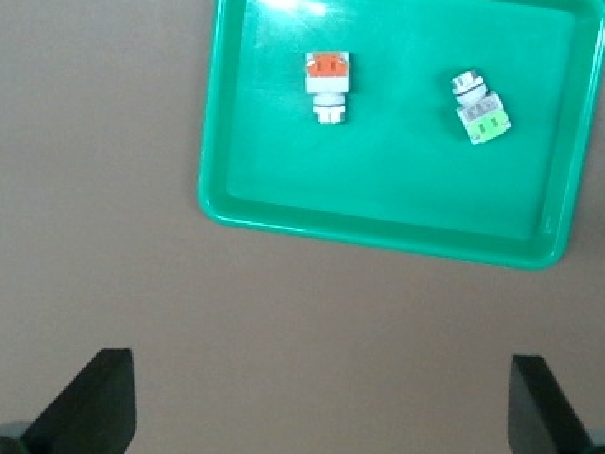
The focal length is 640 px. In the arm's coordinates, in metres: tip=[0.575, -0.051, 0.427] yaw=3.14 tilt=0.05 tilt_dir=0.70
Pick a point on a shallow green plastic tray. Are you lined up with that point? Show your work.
Shallow green plastic tray: pixel (393, 177)
Where the gripper would land: (370, 160)
Gap right in the image ~ 0.020 m
Gap up in the image ~ -0.016 m
Image right, in the arm's axes = (cos(yaw), sin(yaw)) = (cos(3.14), sin(3.14)) = (-1.000, 0.002)
Image up, in the arm's axes = (-sin(yaw), cos(yaw)) = (-0.002, -1.000)
Move = gap right * image right + gap up * image up = 0.020 * (-1.000, 0.002) + (-0.016) * (-0.002, -1.000) = (-0.020, 0.016) m
New position = tip + move = (0.575, -0.051) + (-0.020, 0.016) = (0.555, -0.035) m
Length of the move = sqrt((-0.020)**2 + 0.016**2) = 0.026 m
Lined up (within 0.02 m)? 0.026 >= 0.02, so no
